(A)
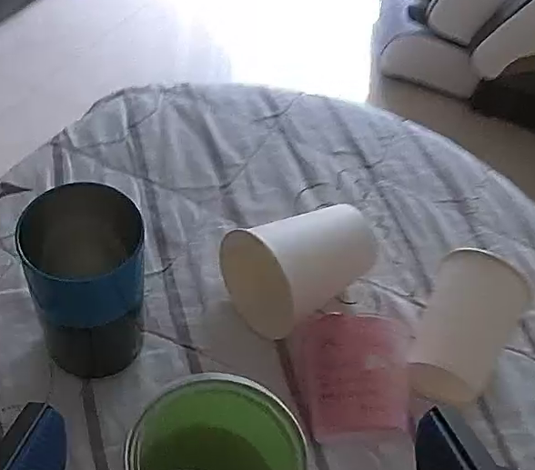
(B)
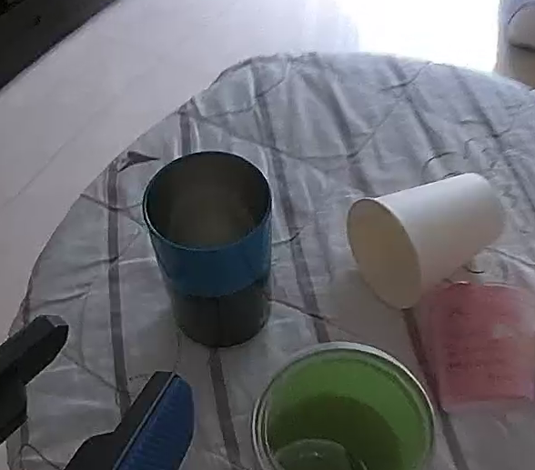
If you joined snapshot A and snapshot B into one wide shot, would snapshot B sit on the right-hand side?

No.

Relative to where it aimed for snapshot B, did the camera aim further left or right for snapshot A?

Right.

